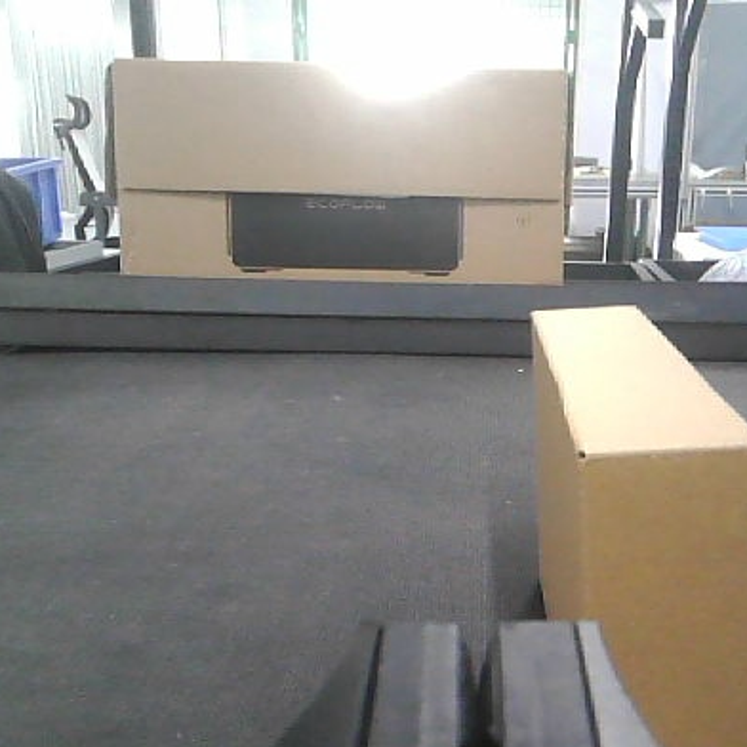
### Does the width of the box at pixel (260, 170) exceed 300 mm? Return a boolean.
False

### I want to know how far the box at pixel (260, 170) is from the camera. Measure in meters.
0.939 m

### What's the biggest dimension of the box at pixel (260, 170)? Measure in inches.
17.7 in

